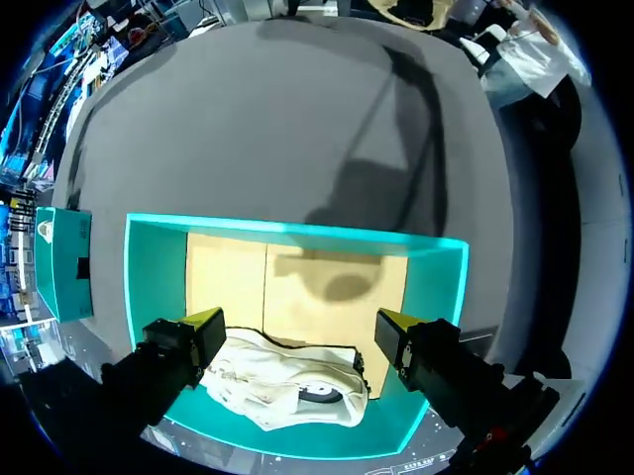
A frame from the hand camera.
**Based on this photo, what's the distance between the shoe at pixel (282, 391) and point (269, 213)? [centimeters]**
approximately 24.8 centimeters

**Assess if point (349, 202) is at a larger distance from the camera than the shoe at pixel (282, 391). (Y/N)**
Y

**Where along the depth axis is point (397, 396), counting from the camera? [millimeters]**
approximately 226 millimeters

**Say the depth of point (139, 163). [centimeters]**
approximately 33.1 centimeters

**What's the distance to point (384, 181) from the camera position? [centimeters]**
approximately 30.9 centimeters

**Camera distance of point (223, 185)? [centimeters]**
approximately 31.9 centimeters

